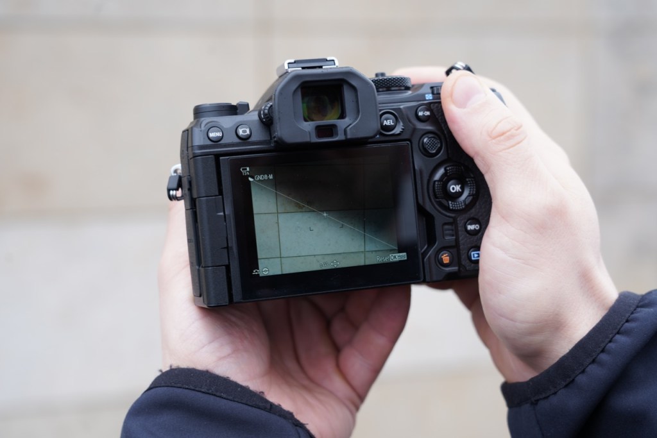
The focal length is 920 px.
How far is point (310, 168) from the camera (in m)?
0.358
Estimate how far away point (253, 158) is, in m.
0.352
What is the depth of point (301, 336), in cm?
42.9
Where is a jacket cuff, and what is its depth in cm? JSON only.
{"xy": [573, 356], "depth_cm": 35.4}
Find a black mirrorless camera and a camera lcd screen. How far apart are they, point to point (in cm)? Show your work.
Black mirrorless camera: at (328, 189), depth: about 36.0 cm
Camera lcd screen: at (324, 219), depth: about 36.2 cm
Offset across the image: about 1.2 cm
Depth offset = 36.2 - 36.0 = 0.2 cm
Straight-line distance = sqrt(offset across the image^2 + depth offset^2) = sqrt(1.2^2 + 0.2^2) = 1.2 cm
